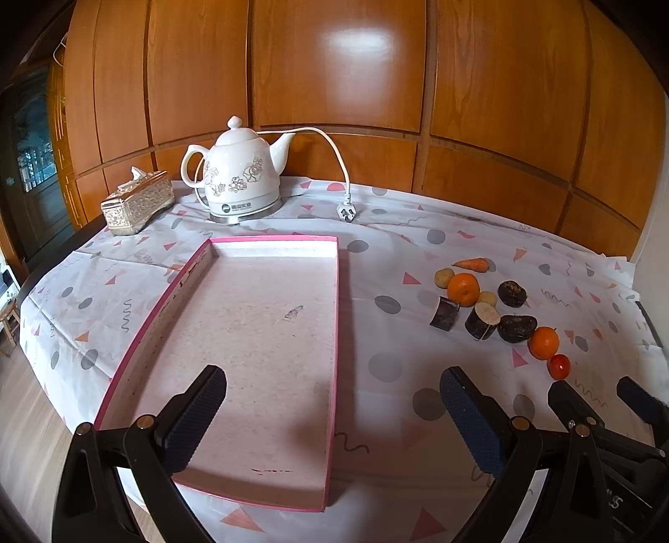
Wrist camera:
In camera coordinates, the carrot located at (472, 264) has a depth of 339 mm.
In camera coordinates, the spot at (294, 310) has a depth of 263 mm.
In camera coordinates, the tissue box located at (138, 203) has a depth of 424 mm.
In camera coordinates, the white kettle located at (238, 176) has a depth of 384 mm.
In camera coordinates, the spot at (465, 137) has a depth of 395 mm.
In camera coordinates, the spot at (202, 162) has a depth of 529 mm.
